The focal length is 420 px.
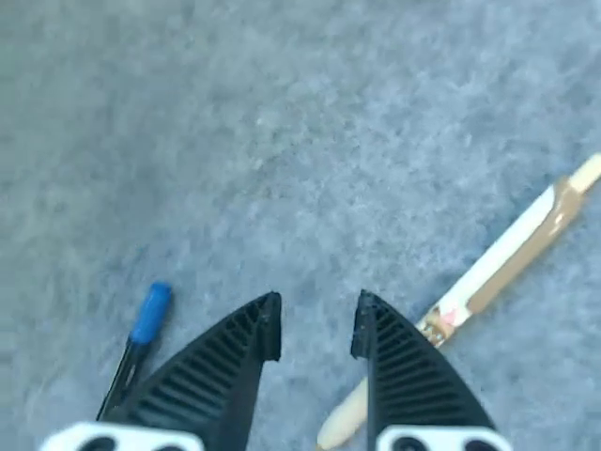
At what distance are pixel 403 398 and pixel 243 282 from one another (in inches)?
4.12

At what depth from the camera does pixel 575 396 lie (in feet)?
0.490

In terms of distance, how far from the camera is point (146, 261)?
192mm

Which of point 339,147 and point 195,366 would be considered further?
point 339,147

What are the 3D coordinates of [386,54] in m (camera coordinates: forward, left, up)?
(0.145, -0.025, 0.059)

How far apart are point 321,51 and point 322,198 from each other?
0.053m

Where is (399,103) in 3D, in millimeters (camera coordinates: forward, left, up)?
(147, -30, 42)

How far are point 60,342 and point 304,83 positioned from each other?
0.181m

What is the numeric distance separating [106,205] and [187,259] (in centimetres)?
4.6

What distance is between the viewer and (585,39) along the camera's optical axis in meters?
0.127

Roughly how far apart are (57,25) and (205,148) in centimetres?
8.7

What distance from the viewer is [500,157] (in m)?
0.141

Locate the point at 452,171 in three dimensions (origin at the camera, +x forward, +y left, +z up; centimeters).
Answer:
(14.6, -4.8, 1.9)

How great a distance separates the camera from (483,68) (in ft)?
0.450

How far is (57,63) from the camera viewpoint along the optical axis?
0.612 ft

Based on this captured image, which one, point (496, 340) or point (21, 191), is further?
point (21, 191)

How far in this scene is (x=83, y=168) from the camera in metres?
0.193

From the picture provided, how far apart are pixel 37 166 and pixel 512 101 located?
0.205 meters

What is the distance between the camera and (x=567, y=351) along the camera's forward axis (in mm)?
147

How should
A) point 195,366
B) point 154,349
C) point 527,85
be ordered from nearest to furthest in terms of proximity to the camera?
1. point 195,366
2. point 527,85
3. point 154,349

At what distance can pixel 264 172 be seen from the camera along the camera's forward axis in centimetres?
16.7

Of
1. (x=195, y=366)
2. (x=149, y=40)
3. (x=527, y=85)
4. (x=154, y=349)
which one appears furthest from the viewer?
(x=154, y=349)

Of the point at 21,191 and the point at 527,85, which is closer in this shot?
the point at 527,85
